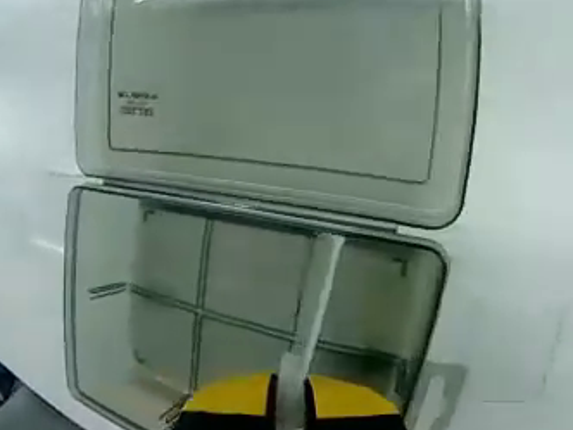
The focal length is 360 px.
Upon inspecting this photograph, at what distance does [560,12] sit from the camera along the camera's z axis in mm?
124

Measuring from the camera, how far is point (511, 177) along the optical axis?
13.8 cm

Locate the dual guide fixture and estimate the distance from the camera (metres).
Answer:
(214, 311), 0.180 metres

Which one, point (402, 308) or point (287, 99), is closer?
point (287, 99)

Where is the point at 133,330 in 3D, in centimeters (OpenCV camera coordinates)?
(-9.1, 7.0, 19.7)

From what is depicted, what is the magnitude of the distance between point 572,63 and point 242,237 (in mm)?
188

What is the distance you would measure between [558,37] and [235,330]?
0.730ft

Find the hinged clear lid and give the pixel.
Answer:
(283, 52)

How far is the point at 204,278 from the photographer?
18.1 cm

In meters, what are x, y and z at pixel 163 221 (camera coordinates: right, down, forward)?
(-0.066, 0.004, 0.189)

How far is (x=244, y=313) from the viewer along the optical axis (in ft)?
0.57

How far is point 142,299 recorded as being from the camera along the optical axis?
19.4 centimetres

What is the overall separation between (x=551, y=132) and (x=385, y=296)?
0.358 feet

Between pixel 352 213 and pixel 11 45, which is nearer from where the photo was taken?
pixel 352 213

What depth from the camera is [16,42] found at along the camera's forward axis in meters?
0.25

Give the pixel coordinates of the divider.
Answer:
(308, 311)

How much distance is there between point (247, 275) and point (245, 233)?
2.0 cm

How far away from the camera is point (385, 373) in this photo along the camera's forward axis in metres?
0.15

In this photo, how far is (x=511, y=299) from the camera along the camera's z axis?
138mm

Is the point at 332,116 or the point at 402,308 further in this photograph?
the point at 402,308
